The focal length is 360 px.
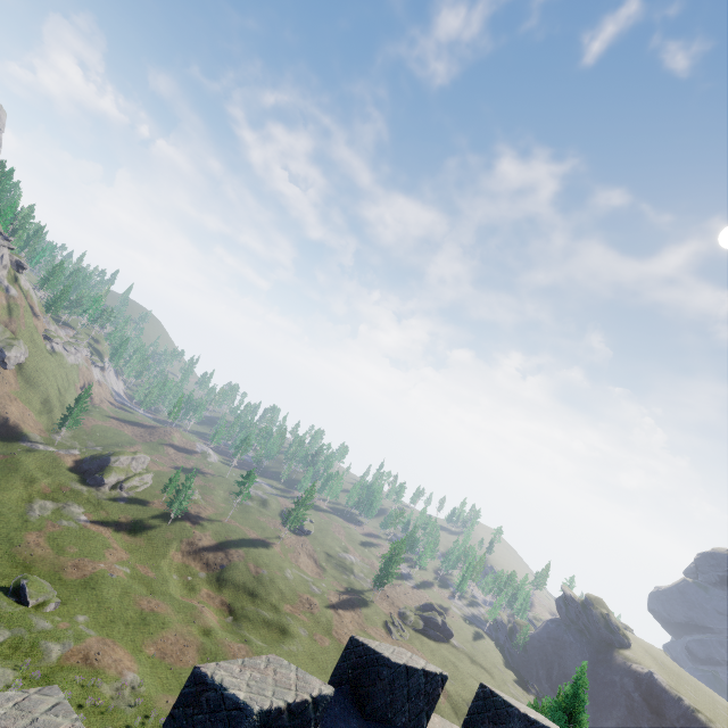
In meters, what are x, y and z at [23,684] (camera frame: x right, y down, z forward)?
(-24.85, 23.35, 26.55)

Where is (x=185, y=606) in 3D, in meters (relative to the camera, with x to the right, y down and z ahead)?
(-24.07, 32.84, 49.22)

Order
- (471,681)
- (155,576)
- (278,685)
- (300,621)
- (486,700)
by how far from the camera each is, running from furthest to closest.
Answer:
1. (471,681)
2. (300,621)
3. (155,576)
4. (486,700)
5. (278,685)

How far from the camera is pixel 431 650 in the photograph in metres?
70.7

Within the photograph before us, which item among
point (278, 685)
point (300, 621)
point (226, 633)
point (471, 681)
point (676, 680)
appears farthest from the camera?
point (676, 680)

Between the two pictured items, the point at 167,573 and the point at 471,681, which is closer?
the point at 167,573

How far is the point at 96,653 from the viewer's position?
33125mm

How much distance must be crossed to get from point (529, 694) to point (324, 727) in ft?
314

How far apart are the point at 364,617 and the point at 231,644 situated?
32.2 meters

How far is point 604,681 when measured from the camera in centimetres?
7400

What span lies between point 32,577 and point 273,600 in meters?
35.2

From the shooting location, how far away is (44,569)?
4275 cm

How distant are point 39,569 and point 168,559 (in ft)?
65.8

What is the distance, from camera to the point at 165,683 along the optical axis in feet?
117

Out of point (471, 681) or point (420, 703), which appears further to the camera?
point (471, 681)

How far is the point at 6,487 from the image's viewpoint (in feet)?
174

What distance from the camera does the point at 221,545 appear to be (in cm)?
6900

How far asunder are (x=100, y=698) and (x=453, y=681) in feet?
191

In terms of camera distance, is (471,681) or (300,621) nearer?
(300,621)

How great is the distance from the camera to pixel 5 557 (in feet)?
136

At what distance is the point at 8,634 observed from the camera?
1210 inches

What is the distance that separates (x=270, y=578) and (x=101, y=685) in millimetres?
38500

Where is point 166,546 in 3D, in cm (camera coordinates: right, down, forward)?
(-3323, 3074, 6128)
